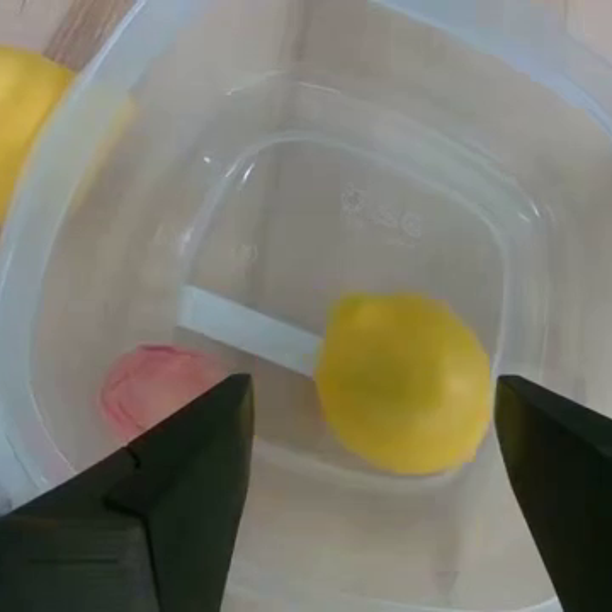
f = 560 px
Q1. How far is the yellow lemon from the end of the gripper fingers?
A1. about 2.7 centimetres

